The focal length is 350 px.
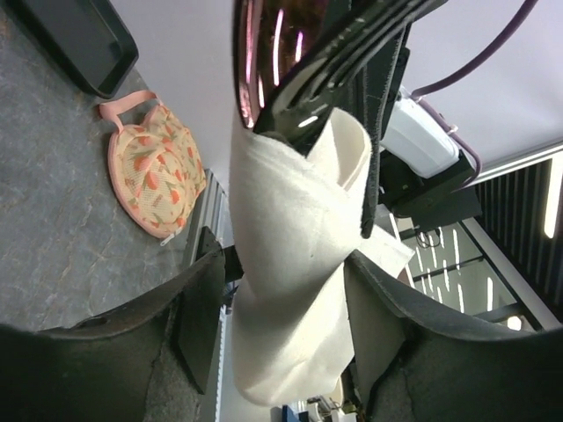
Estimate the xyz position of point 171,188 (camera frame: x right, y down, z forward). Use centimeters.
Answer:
(-17.6, -3.7, 52.9)

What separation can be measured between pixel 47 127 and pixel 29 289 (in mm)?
187

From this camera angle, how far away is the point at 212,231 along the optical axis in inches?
28.85

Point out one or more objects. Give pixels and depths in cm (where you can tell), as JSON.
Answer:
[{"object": "dark fork", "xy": [352, 45]}, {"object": "roll", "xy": [290, 265], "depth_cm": 10.7}]

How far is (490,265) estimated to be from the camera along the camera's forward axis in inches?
174.06

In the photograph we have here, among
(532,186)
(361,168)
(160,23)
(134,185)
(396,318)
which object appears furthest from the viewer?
(532,186)

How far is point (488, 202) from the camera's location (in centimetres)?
425.6

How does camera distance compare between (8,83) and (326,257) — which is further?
(8,83)

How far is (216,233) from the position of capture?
2.458ft

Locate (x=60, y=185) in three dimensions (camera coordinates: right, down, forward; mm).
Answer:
(-244, -29, 368)

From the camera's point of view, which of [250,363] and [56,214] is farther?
[56,214]

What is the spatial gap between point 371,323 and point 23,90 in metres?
0.437

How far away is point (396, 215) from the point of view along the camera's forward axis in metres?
0.496

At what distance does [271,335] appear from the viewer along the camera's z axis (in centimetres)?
12.6

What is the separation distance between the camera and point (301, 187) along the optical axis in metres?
0.095

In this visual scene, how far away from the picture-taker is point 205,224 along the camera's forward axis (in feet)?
2.332

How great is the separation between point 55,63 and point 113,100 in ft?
0.334

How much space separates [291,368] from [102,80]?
1.775 feet
